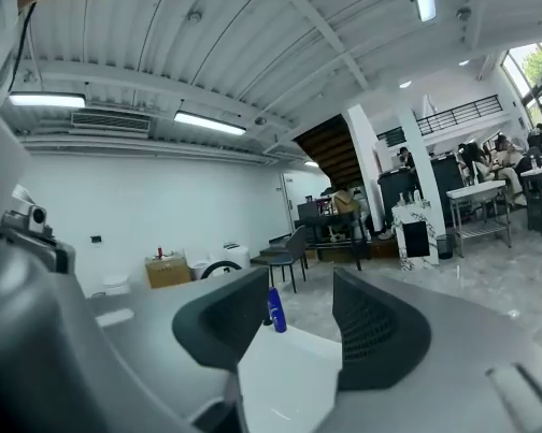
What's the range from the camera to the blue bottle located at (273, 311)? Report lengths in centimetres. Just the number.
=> 56.8
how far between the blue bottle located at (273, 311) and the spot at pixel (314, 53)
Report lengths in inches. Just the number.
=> 100.2
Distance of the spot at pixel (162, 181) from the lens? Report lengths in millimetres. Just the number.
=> 2918
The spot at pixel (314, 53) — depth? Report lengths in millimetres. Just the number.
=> 1364
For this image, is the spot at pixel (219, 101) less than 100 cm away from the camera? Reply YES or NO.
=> NO
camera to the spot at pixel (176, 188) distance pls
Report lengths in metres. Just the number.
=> 3.089
